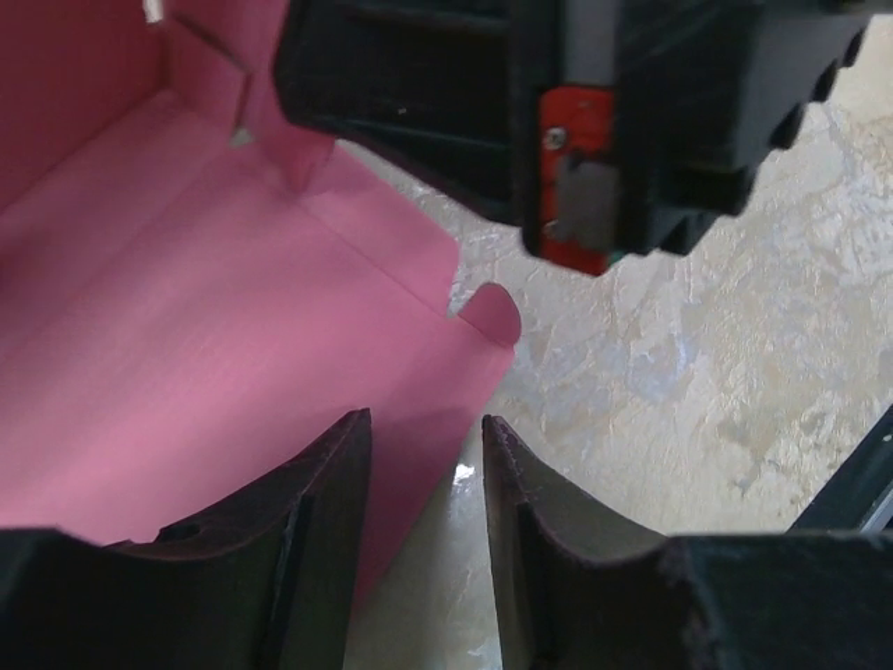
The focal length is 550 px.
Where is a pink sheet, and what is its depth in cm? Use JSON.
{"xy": [200, 310], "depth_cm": 13.8}
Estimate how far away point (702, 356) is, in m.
0.202
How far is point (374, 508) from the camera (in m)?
0.148
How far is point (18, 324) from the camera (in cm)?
12.3
